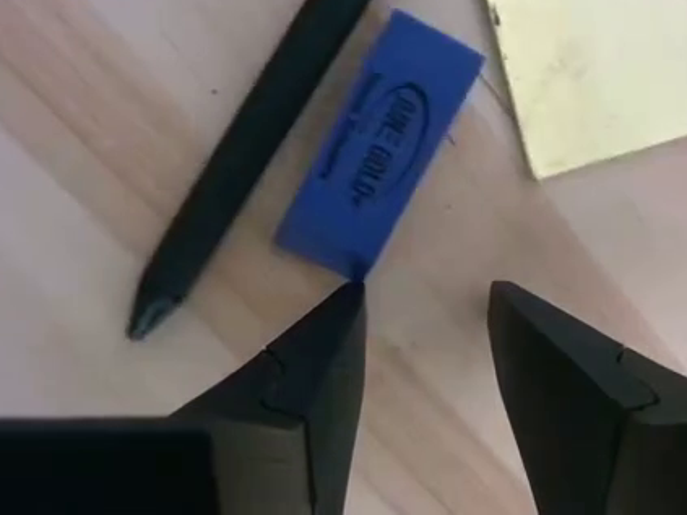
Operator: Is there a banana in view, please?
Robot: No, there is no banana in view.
Operator: Tell me if the blue eraser at (379, 147) is wider than 3 centimeters. (yes/no)
Robot: no
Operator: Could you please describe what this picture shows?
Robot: A black gripper is open over a light wooden surface holding a blue rectangular block with dark printing, a dark pen-like stick and a pale yellow piece of paper.
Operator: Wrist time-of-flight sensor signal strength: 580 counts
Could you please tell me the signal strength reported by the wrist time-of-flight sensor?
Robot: 580 counts.
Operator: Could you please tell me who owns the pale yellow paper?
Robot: I'm sorry, but the photo can't tell me who owns it.
Operator: How long is the blue eraser at (379, 147) in actual size? Answer in a sentence.
Robot: The object referred to as the blue eraser at (379, 147) is roughly 4.7 centimeters long.
